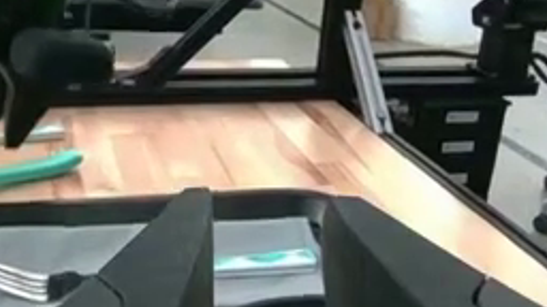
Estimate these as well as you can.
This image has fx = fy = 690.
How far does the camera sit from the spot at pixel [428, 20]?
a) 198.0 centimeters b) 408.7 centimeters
b) 408.7 centimeters
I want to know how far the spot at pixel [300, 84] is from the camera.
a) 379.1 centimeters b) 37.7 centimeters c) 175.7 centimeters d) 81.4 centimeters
d) 81.4 centimeters
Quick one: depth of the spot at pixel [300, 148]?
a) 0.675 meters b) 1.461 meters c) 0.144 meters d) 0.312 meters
a) 0.675 meters
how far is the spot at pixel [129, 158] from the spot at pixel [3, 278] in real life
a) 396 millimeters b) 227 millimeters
b) 227 millimeters
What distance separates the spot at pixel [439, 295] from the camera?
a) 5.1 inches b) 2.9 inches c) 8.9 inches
b) 2.9 inches
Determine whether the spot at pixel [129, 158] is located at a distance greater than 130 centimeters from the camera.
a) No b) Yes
a) No
